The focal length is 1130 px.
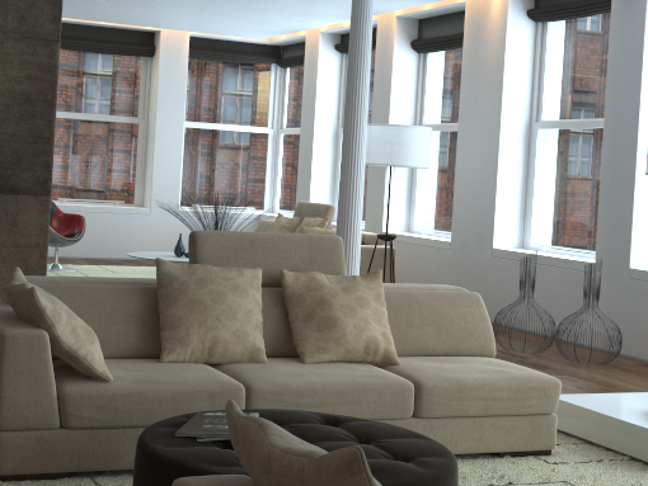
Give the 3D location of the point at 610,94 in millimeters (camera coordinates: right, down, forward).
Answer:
(2254, -1178, 9015)

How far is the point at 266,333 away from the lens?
5.18 metres

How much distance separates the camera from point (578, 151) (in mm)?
9869

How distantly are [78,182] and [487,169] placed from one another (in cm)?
611

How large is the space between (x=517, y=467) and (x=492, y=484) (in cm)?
35

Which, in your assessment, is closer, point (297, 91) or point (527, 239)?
point (527, 239)

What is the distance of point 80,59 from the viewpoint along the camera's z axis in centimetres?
1433

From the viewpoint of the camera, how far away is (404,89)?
40.0 feet

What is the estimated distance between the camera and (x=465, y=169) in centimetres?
1081

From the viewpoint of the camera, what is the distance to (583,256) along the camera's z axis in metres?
9.77

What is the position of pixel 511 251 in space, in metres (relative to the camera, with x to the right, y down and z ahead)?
(1.65, 0.07, 10.13)

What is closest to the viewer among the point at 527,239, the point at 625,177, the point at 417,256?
the point at 625,177

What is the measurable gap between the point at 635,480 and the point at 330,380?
137cm

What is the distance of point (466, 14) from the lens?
35.6 feet

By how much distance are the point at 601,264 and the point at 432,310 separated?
2.99 metres

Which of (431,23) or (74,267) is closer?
(431,23)

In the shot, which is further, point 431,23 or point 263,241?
point 431,23

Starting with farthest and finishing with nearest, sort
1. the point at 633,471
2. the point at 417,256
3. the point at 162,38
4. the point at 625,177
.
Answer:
the point at 162,38
the point at 417,256
the point at 625,177
the point at 633,471

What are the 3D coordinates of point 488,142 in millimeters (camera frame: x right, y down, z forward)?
(1512, -930, 10484)

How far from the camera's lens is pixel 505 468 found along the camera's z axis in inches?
196

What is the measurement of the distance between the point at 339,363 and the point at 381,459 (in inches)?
62.4

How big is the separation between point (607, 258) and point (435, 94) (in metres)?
3.62

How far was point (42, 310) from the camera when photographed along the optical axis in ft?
13.8
